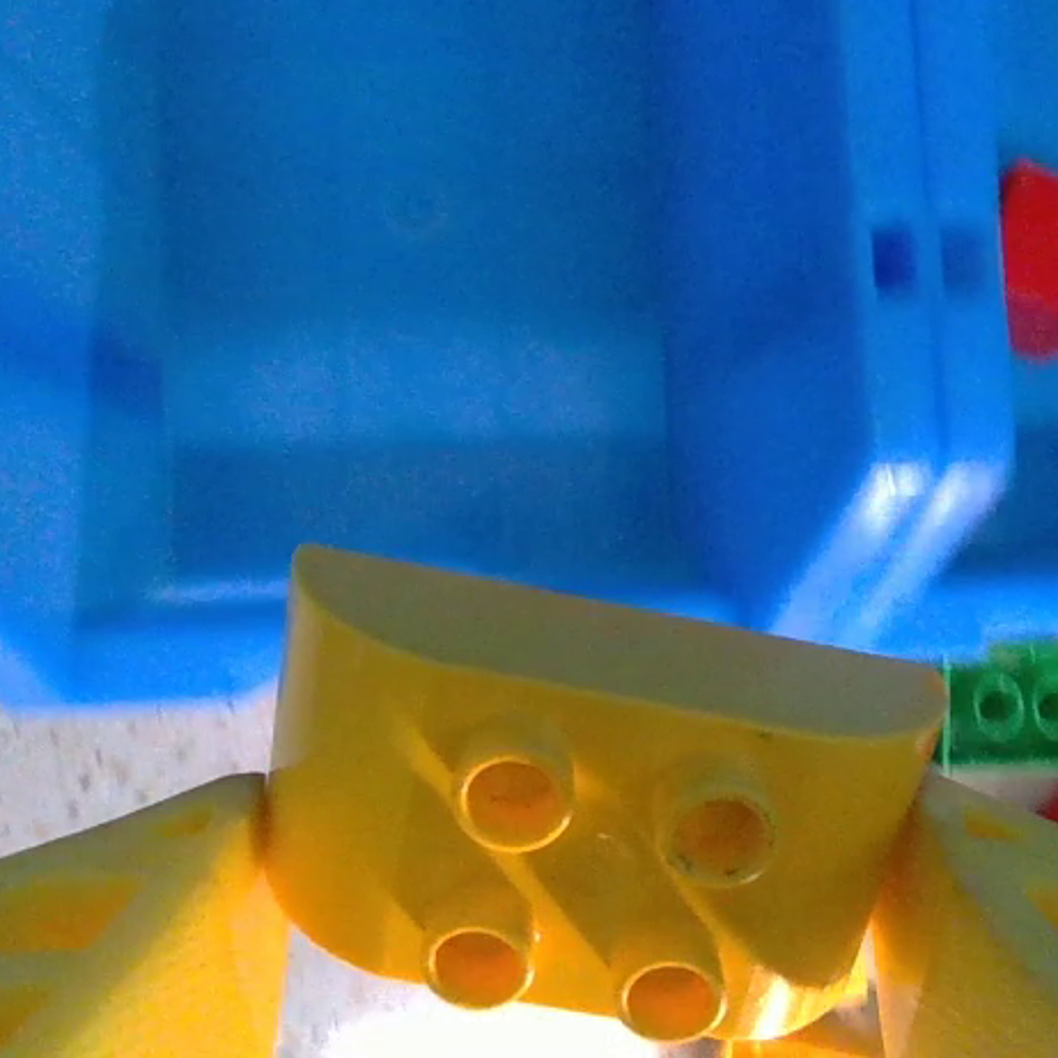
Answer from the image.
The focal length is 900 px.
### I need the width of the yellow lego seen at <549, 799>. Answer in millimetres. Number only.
36

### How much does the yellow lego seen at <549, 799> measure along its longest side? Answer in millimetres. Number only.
56

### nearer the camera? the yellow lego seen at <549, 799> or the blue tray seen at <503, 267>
yellow lego

